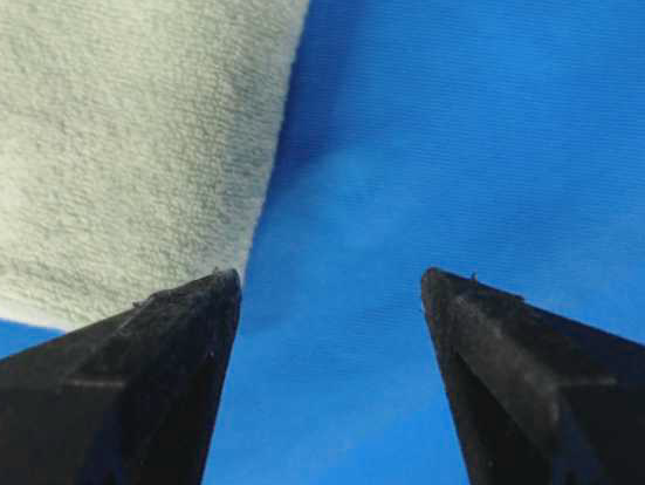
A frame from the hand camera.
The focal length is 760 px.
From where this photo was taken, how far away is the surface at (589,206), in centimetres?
Depth: 29.1 centimetres.
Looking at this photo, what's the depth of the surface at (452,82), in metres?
It's roughly 0.289 metres from the lens.
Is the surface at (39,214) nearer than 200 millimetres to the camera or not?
No
